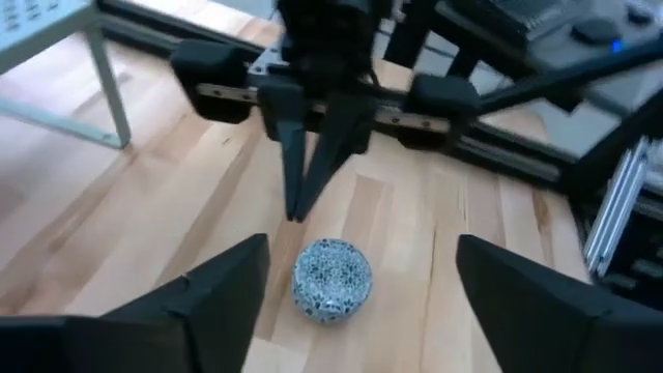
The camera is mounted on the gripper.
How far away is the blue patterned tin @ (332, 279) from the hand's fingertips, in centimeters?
16.0
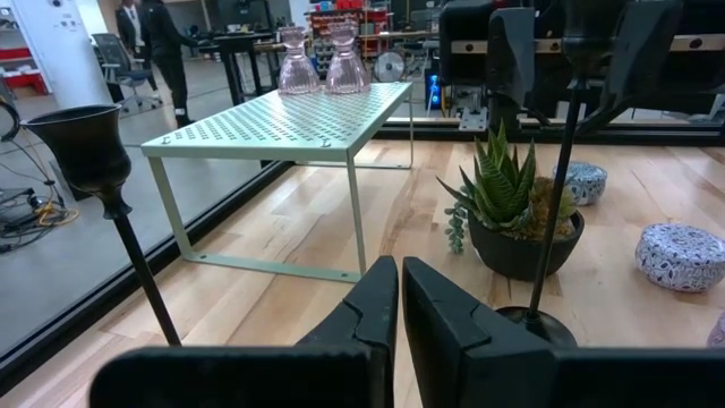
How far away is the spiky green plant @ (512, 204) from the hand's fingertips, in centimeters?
25.1
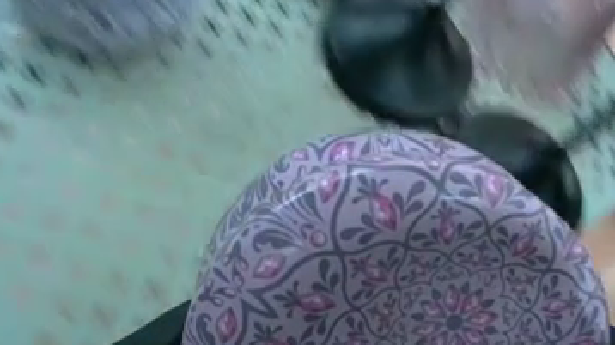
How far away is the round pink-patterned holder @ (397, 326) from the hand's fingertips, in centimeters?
3.1
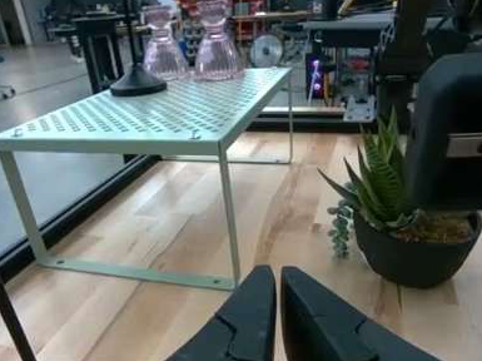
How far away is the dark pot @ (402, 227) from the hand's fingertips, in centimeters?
25.9
